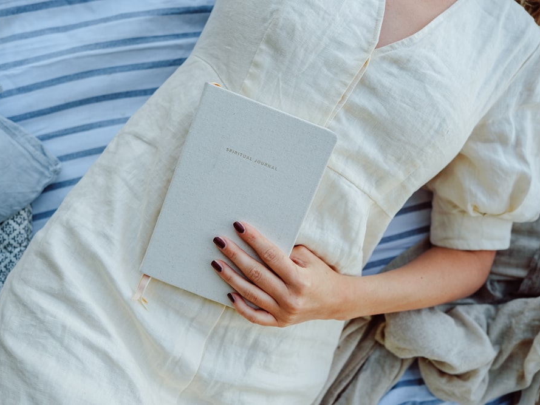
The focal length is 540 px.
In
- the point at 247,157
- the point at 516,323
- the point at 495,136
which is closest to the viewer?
the point at 247,157

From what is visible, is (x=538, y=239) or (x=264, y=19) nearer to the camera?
(x=264, y=19)

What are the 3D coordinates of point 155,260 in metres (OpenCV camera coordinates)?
(-0.15, 0.08, 0.71)

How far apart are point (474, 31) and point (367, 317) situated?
0.53m

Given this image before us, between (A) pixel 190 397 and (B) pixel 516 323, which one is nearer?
(A) pixel 190 397

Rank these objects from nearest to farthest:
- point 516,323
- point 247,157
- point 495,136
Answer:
point 247,157 → point 495,136 → point 516,323

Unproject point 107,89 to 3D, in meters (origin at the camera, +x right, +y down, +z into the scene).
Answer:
(-0.30, -0.21, 1.01)

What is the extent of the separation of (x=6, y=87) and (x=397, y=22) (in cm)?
69

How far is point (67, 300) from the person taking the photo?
720 millimetres

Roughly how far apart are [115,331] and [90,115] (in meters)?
0.44

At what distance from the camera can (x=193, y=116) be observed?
2.36 ft

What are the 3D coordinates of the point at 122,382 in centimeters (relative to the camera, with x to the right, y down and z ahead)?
(-19, 24, 72)

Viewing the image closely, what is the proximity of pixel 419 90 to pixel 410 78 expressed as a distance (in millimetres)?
20

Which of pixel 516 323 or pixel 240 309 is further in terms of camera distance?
pixel 516 323

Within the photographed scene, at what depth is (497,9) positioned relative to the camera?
2.60 feet

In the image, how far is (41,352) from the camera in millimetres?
697

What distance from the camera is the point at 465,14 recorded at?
768mm

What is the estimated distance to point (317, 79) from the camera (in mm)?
712

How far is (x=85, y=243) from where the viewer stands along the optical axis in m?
0.73

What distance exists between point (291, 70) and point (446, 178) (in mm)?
335

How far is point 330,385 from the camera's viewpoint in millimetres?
991

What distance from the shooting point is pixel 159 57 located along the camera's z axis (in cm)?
103

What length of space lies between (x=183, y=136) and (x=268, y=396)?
0.40 meters
